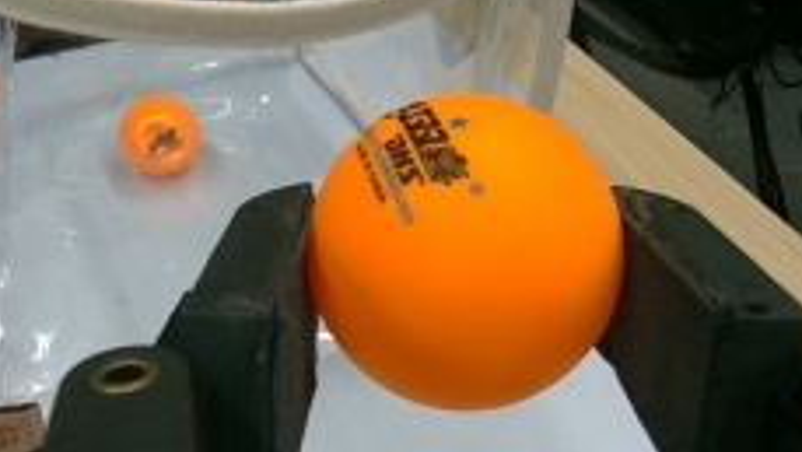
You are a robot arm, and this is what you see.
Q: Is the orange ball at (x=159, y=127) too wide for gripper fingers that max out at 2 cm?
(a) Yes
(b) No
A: a
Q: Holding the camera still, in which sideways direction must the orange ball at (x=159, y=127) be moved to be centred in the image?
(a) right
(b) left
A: a
